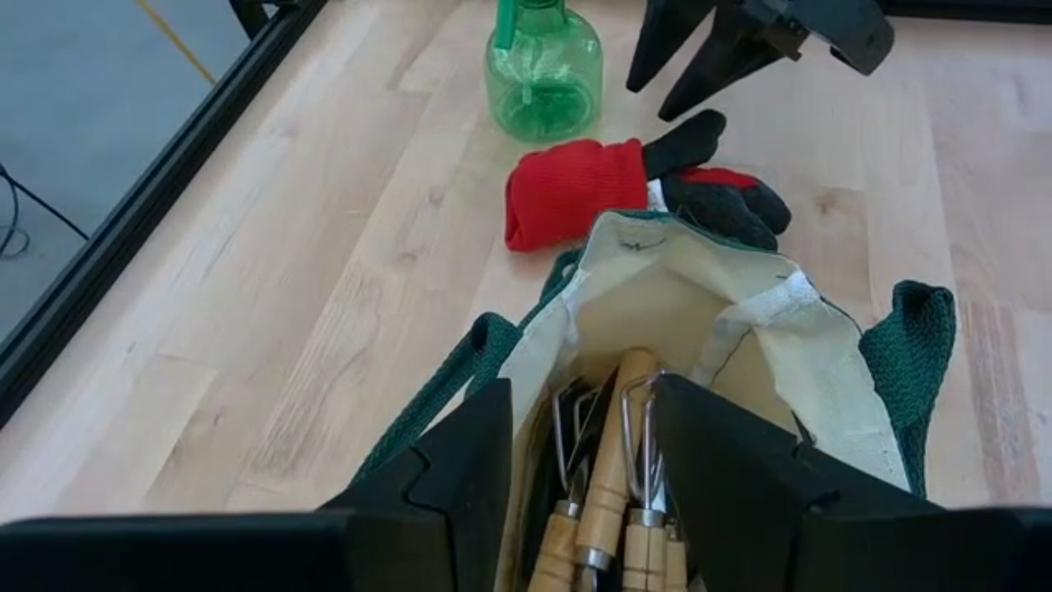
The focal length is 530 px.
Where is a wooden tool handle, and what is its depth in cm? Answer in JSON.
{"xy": [609, 485], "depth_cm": 20.9}
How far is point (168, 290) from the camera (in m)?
0.360
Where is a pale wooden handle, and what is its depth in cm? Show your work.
Location: (645, 536)
Edges: (623, 557), (664, 559)
Apparent size = √((664 - 623)² + (559 - 557)²) = 41 px
Real size ≈ 1.6 cm
Depth = focal length × real size / apparent size = 530 × 1.6 / 41 = 20.7 cm
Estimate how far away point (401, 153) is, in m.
0.410
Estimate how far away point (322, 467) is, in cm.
28.9
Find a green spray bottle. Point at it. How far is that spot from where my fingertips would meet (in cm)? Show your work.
Where the fingertips would meet: pixel (579, 394), depth ≈ 11.0 cm
Green spray bottle: pixel (543, 46), depth ≈ 36.2 cm
Ahead = object depth - fingertip depth = 36.2 - 11.0 = 25.2 cm
Right of the fingertips ≈ -0.1 cm
Down from the fingertips ≈ -19.3 cm
Total distance = √(ahead² + right² + down²) = √(25.2² + (-0.1)² + (-19.3)²) = 31.7 cm
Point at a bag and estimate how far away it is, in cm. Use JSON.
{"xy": [669, 290], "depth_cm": 19.7}
